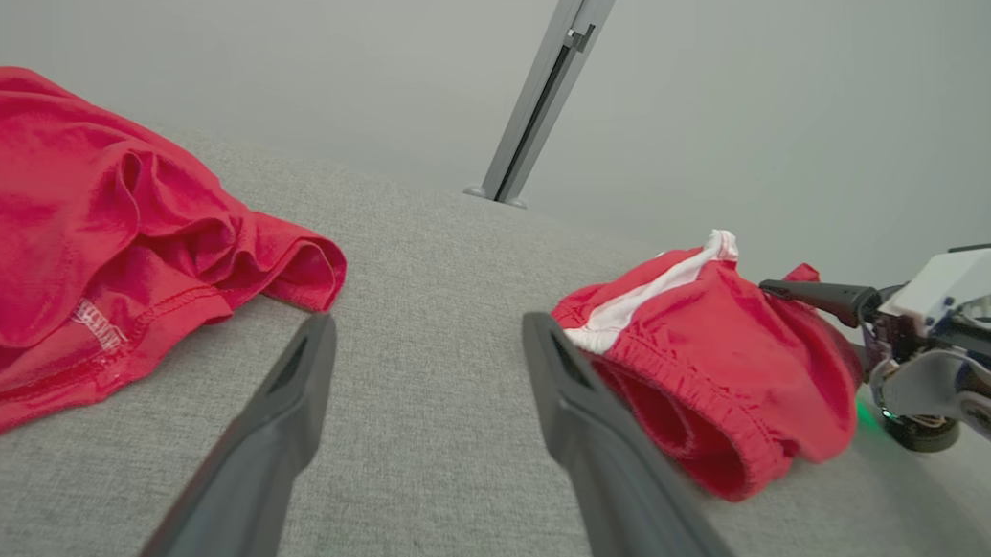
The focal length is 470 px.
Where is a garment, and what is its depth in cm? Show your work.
Pixel: (723, 360)
Endpoints: (645, 263), (807, 459)
Apparent size = sqrt((807 - 645)^2 + (459 - 263)^2) = 254 px
True size ≈ 12.4 cm
Depth = focal length * true size / apparent size = 470 * 12.4 / 254 = 22.9 cm
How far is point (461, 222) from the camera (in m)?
0.35
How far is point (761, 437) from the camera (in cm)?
18.2
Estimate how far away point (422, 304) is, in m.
0.25
